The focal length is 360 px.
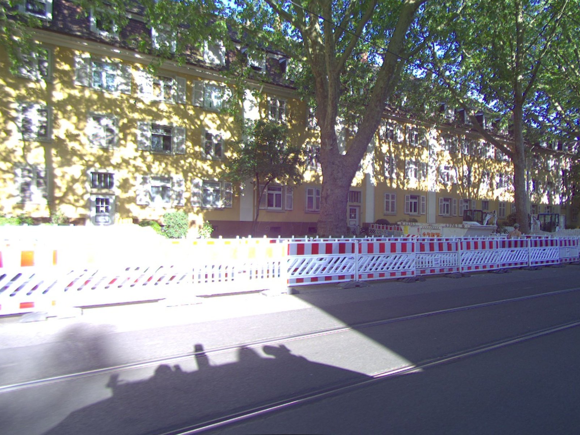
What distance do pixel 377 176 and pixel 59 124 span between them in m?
22.1

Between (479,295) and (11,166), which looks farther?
(11,166)

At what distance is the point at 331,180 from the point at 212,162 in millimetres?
11704

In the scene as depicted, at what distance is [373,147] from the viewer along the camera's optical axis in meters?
29.2

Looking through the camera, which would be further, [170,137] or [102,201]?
[170,137]

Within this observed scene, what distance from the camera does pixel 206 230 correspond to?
65.2 feet

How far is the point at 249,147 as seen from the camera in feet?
67.8

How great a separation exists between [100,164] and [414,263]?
663 inches

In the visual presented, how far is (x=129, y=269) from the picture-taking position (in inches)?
319

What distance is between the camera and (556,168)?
150 feet

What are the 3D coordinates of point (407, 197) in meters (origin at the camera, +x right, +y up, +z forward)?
(10.36, 1.68, 31.42)

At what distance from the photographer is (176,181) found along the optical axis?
830 inches

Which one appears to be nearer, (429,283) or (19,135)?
(429,283)

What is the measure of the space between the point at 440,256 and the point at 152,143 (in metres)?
16.5

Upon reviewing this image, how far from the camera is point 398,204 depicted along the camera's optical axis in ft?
101

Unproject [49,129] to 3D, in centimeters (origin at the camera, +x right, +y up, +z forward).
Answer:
(-1211, 426, 1799)

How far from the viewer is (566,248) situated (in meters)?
14.9

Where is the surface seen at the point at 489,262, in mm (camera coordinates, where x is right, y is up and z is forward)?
(6564, -1424, 11730)

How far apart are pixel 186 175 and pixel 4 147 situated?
8633 millimetres

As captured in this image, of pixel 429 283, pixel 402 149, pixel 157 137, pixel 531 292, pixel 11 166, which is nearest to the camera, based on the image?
pixel 531 292

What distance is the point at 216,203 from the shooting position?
22.4m

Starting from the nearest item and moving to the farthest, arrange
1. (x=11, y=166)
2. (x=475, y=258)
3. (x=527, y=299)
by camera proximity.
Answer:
(x=527, y=299), (x=475, y=258), (x=11, y=166)

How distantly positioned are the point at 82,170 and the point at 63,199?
1664mm
